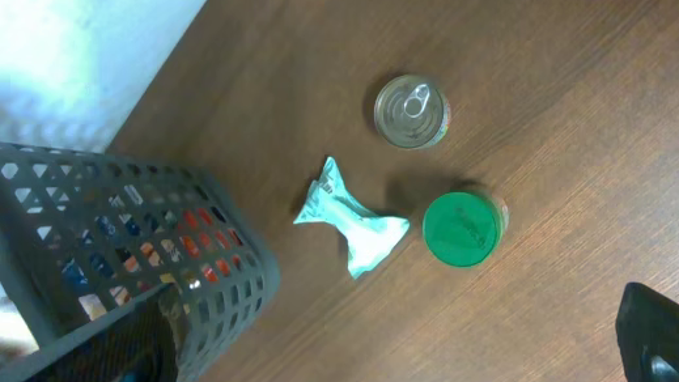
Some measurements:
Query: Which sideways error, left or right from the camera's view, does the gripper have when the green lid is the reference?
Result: left
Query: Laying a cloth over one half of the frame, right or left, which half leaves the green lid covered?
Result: right
